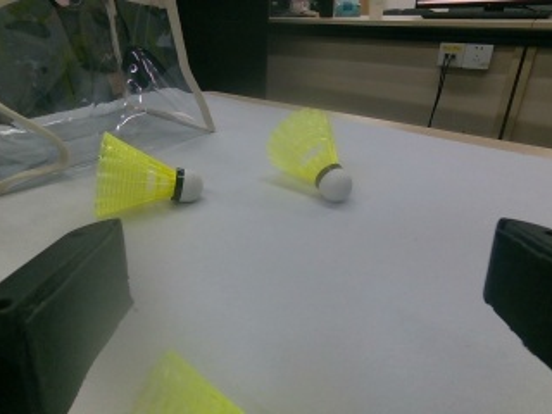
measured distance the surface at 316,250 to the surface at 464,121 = 143.3 cm
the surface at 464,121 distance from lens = 144.3 cm
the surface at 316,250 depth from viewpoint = 24.6 cm
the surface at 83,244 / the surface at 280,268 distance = 16.4 cm
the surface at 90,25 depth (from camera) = 36.4 cm
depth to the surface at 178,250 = 24.7 cm
